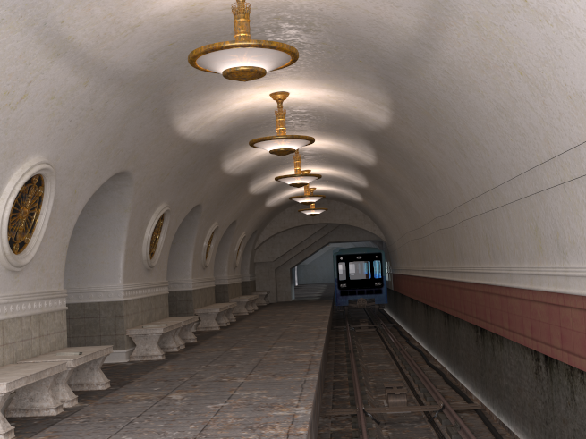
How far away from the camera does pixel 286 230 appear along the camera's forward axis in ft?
105

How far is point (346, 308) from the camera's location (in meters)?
34.3

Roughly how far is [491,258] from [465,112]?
2876 mm

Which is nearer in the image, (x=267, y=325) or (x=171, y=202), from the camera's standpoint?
(x=171, y=202)

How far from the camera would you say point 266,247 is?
32.1 meters

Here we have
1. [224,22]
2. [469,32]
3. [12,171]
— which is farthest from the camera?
[224,22]

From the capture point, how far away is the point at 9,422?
7.65 meters

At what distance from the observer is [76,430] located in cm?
707

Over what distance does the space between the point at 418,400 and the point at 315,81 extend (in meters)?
6.49

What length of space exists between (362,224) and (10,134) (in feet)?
79.4

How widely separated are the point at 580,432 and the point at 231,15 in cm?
541

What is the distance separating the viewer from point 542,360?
29.3 feet

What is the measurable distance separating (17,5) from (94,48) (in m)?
1.55

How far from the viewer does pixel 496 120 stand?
8.02 m

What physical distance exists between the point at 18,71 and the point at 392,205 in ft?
50.6

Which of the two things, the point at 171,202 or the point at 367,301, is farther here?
the point at 367,301

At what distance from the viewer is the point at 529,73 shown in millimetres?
6383

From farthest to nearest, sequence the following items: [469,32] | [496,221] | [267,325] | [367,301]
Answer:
[367,301], [267,325], [496,221], [469,32]

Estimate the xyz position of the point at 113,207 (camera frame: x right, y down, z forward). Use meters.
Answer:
(-2.81, -0.18, 12.40)

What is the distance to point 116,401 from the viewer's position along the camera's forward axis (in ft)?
28.2

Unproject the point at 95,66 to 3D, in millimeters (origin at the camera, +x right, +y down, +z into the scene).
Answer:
(-1989, -1539, 7964)

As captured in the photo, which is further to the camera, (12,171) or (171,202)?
(171,202)

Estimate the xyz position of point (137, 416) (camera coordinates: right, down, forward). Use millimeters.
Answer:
(-1498, 1893, 7635)
